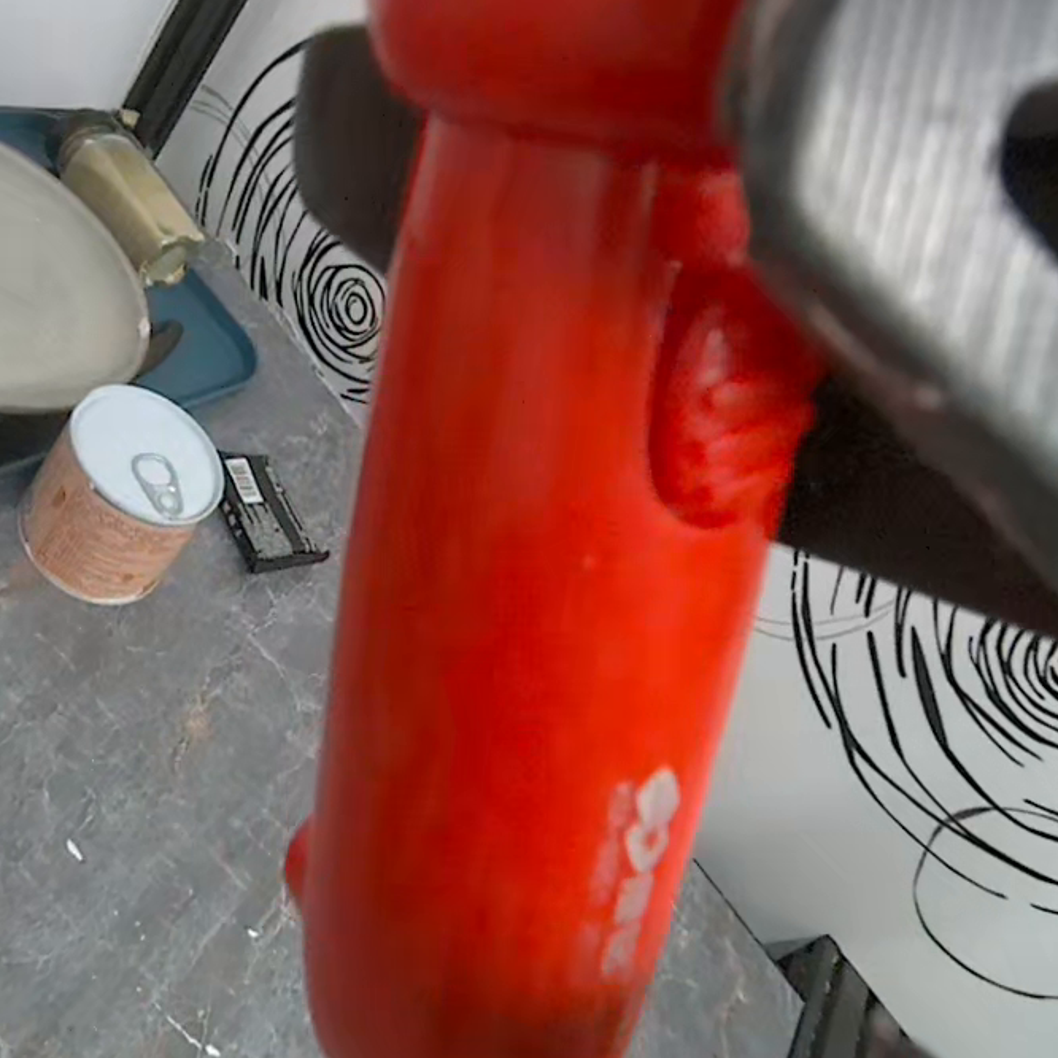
The range from the camera to the white-lidded tan can at (x=129, y=474) is 47.6 cm.
The white-lidded tan can at (x=129, y=474) is approximately 6.8 cm in width.
